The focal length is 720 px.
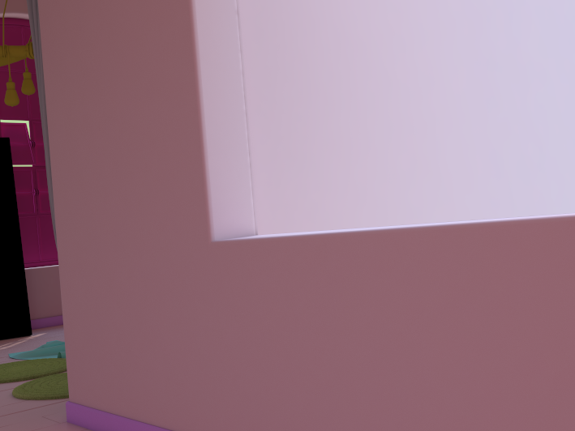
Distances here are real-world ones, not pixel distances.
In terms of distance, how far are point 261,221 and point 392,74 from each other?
4.01ft

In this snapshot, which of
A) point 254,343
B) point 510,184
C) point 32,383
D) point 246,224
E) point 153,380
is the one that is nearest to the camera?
point 254,343

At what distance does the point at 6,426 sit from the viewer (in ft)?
12.8

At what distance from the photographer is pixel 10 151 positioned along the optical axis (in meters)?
8.07

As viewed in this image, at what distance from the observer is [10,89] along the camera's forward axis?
5.22 meters

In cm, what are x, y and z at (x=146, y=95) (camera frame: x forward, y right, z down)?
(316, -62, -53)

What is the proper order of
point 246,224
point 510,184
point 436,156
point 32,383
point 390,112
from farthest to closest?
point 32,383 > point 510,184 > point 436,156 > point 390,112 > point 246,224

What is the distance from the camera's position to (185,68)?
2.93 meters

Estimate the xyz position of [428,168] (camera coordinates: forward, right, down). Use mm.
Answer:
(3974, 781, -263)

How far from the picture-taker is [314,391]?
2462 millimetres

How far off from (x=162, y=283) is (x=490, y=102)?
7.97ft

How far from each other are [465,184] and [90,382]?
92.9 inches

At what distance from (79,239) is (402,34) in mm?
2030

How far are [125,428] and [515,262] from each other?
2.25 meters

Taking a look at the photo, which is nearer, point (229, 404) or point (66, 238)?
point (229, 404)

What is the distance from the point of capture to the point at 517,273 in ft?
6.13

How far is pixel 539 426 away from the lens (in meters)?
1.84

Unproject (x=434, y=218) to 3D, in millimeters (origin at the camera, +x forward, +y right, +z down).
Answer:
(3977, 813, 16)

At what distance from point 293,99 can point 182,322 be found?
44.6 inches

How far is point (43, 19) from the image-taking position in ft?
12.7

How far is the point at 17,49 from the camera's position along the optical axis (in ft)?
17.4

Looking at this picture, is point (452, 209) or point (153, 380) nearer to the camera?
point (153, 380)

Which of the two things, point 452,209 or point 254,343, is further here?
point 452,209
